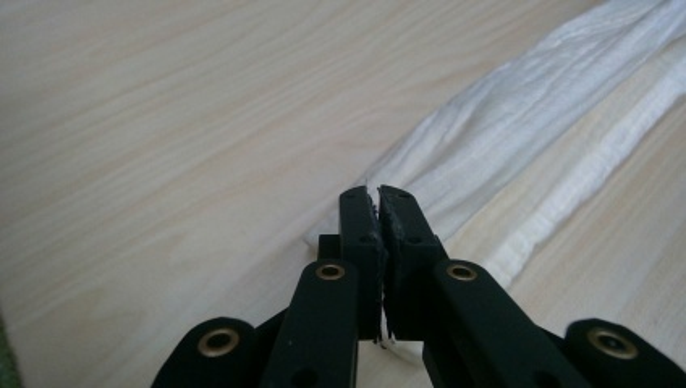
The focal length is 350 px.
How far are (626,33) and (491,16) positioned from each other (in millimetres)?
88

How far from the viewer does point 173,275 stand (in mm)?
156

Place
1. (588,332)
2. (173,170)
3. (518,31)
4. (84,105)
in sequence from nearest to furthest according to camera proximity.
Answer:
(588,332), (173,170), (84,105), (518,31)

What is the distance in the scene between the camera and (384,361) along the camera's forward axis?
13.5cm

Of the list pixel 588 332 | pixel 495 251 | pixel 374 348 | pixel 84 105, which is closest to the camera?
pixel 588 332

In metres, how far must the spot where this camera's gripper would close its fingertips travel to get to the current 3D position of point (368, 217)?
0.024

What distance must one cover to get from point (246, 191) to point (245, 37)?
12.8cm

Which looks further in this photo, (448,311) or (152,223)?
(152,223)

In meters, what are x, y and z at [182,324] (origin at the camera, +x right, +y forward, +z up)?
(-0.067, 0.145, -0.054)

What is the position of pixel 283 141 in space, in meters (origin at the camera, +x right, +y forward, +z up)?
(-0.033, 0.195, 0.029)

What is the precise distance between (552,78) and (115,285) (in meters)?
0.262

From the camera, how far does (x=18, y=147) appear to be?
19.5cm

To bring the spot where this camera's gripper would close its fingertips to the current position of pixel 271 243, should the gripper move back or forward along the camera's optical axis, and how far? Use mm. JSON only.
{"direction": "forward", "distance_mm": 50}

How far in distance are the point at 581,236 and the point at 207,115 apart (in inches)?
8.14

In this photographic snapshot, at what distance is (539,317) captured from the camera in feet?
0.474

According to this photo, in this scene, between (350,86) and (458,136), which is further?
(350,86)

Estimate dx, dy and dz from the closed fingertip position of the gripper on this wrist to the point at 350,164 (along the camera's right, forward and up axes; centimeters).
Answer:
(-0.6, 7.3, 2.3)

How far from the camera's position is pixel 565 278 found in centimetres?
15.3

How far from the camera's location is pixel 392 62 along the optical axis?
0.229 metres

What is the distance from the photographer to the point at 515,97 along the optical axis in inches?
8.08

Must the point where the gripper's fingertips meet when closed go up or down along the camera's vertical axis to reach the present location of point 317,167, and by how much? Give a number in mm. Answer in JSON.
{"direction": "up", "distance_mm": 22}

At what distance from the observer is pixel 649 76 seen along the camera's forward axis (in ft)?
0.702

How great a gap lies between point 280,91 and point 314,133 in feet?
0.134

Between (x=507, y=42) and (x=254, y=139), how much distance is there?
0.183 metres

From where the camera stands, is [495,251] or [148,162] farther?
[148,162]

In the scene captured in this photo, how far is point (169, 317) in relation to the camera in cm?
14.7

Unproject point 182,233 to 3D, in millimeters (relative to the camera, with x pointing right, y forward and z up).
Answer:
(-77, 166, -19)
